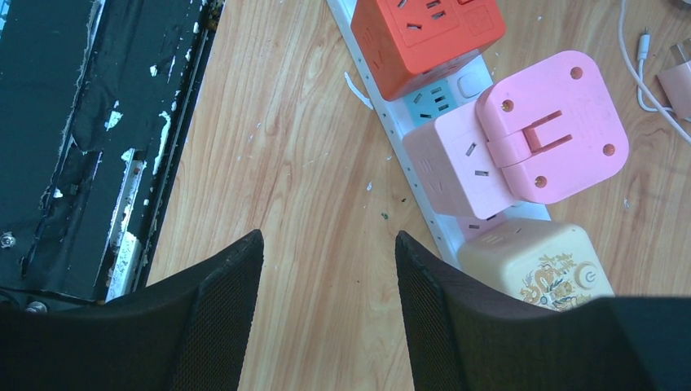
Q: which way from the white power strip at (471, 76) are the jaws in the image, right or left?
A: left
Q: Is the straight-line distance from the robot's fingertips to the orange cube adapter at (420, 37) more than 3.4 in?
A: yes
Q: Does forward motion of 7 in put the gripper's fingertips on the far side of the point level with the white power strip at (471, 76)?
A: yes
